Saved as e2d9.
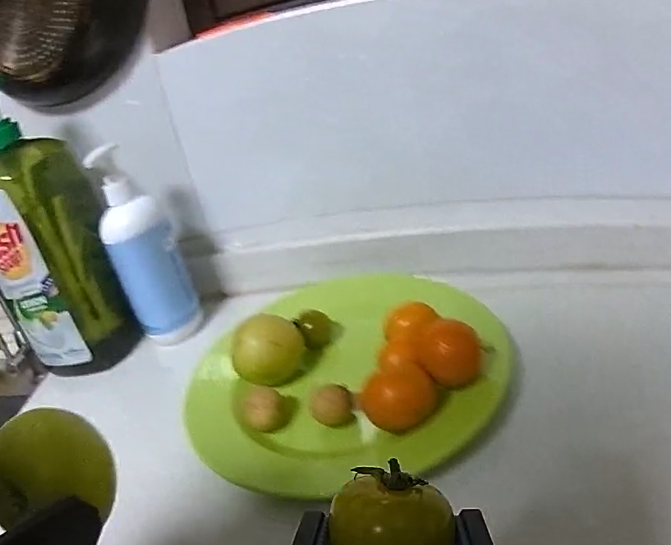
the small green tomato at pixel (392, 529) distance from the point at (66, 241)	39.1 centimetres
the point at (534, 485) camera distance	23.4 centimetres
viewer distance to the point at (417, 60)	37.6 centimetres
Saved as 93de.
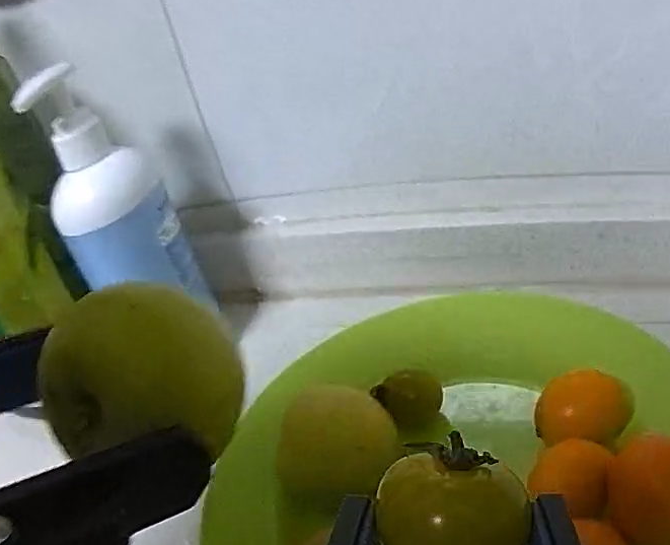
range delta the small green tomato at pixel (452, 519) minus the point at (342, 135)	-23.3 centimetres
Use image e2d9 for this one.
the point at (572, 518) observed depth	21.0 centimetres
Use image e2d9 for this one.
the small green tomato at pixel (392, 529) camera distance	9.8 centimetres
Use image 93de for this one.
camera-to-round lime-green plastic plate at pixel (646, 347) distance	25.5 centimetres
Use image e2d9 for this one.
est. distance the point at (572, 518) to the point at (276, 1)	47.6 centimetres
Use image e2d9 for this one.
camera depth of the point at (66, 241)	39.2 centimetres
